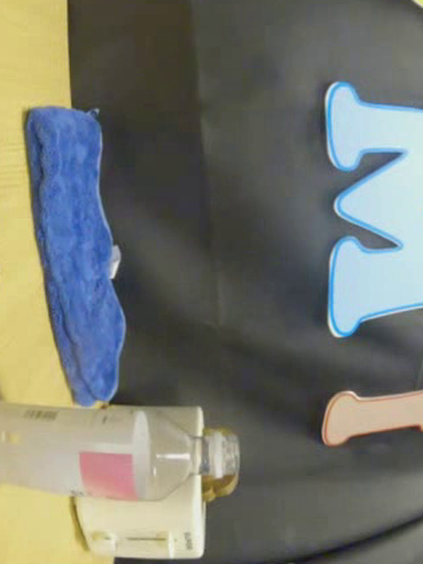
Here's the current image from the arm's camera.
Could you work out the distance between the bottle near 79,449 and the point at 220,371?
Somewhere around 46.4 centimetres.
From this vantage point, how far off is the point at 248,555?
Depth: 82.1 centimetres.
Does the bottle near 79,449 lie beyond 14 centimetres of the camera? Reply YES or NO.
YES
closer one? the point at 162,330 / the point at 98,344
That would be the point at 98,344.
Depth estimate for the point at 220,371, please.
Estimated at 69.0 centimetres.
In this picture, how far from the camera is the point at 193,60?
I'd estimate 51.3 centimetres.
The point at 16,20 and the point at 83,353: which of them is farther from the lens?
The point at 83,353.
